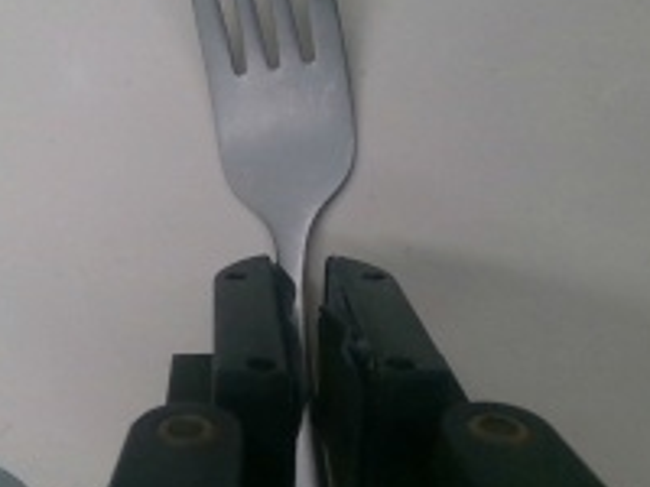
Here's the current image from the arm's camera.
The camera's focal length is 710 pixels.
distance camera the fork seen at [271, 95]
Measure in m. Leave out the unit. 0.113
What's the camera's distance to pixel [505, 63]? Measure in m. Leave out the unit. 0.118
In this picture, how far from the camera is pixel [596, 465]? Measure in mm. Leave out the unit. 114
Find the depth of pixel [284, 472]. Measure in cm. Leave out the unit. 7.3
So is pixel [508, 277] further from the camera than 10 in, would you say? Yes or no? no
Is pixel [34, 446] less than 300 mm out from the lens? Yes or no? yes
